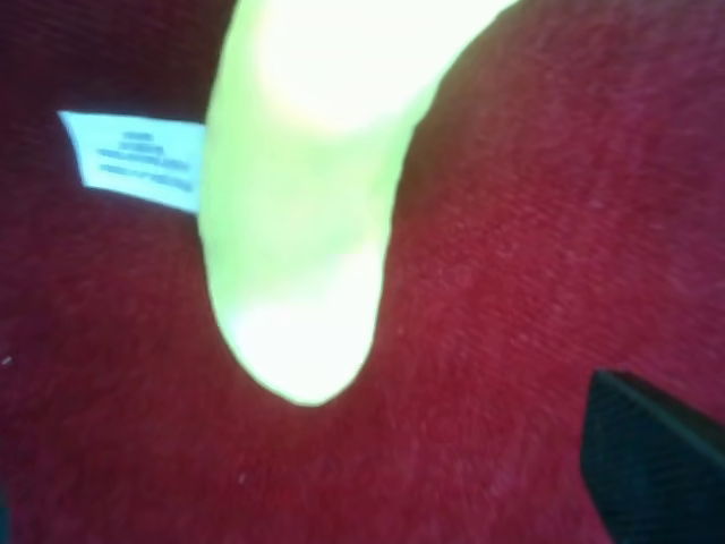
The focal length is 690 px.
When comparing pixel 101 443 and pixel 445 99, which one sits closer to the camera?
pixel 445 99

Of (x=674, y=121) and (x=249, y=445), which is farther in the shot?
(x=249, y=445)

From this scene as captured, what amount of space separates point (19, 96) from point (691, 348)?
0.187 metres

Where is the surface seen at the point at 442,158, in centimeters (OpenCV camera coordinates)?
(1.9, -3.3, 17.8)

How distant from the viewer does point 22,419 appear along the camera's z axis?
19.8 cm

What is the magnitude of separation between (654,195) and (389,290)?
0.073 m

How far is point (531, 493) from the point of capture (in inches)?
8.03

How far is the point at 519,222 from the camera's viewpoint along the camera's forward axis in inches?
7.18

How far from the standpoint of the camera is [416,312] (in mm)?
189

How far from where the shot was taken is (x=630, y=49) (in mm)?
171

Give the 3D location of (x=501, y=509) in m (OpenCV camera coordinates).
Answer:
(0.039, 0.066, 0.205)

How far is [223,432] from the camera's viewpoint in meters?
0.198

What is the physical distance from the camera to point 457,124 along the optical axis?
17.5 cm

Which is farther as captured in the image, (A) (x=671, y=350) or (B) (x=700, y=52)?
(A) (x=671, y=350)

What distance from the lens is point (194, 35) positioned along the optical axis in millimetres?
170

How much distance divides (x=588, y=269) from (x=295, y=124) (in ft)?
0.289

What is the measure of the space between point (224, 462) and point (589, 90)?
0.141 metres
